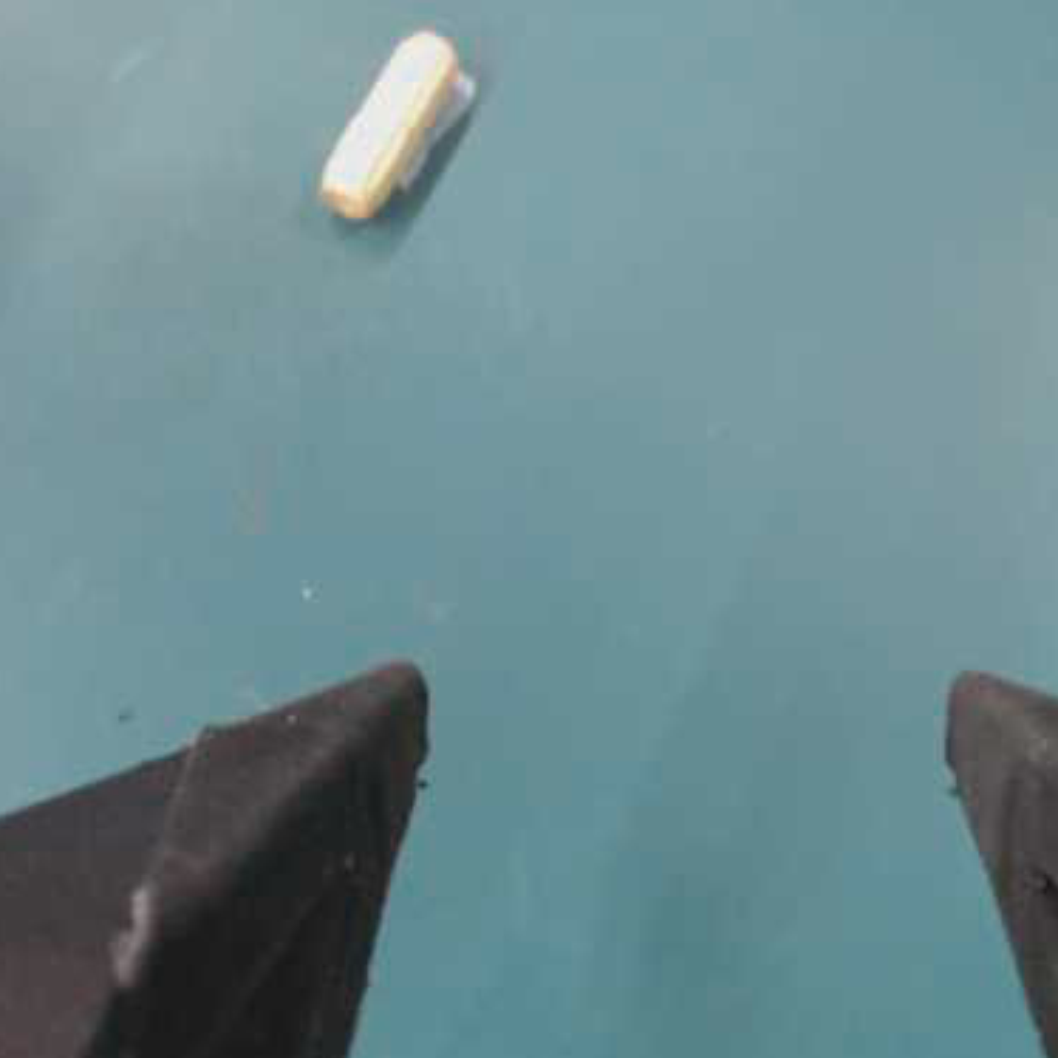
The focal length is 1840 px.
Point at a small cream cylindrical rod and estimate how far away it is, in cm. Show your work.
Position in the image: (394, 123)
Edges: (343, 218), (453, 46)
Apparent span = sqrt((453 - 343)^2 + (218 - 46)^2) = 204 px
Physical span: about 2.5 cm
Depth = focal length * physical span / apparent span = 1840 * 2.5 / 204 = 22.5 cm
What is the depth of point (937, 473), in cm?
22.7
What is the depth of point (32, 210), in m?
0.211
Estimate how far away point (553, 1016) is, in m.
0.203
